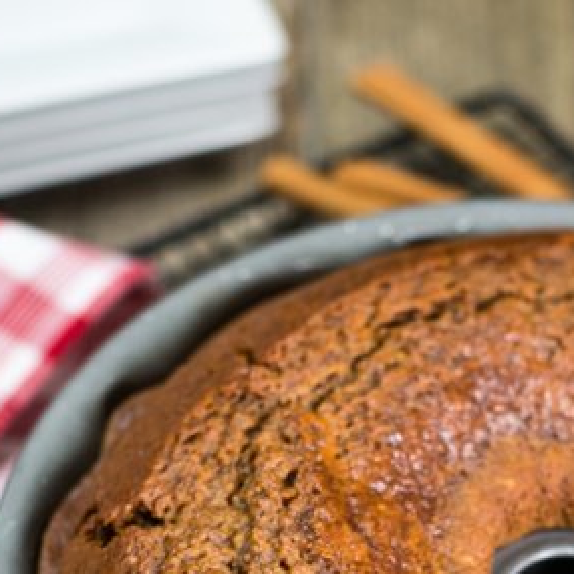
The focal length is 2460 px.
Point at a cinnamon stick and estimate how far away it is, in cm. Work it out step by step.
Pixel: (458, 133)
Edge pixels: (357, 73), (568, 198)
Apparent span = sqrt((568 - 357)^2 + (198 - 73)^2) = 245 px
Actual span ≈ 8.1 cm
Depth = focal length * actual span / apparent span = 2460 * 8.1 / 245 = 81.3 cm
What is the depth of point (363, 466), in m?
0.602
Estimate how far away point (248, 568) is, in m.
0.594
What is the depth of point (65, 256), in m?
0.756
